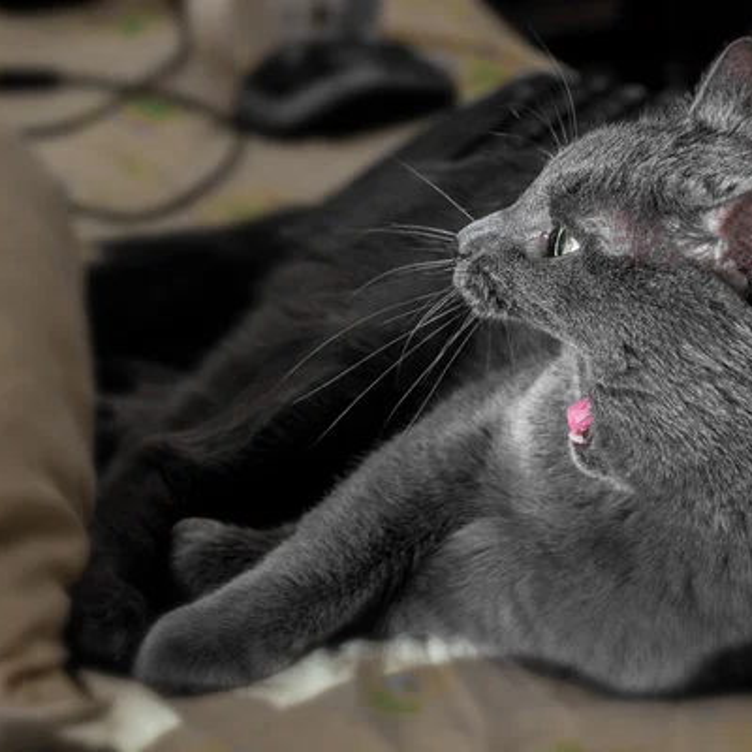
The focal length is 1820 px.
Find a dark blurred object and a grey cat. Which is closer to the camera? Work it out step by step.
Dark blurred object: pixel (339, 89), depth ≈ 89.5 cm
Grey cat: pixel (626, 440), depth ≈ 55.6 cm
Comparison: 55.6 < 89.5
Closer: grey cat
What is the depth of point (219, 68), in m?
0.941
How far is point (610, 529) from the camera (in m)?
0.587
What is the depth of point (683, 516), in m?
0.570
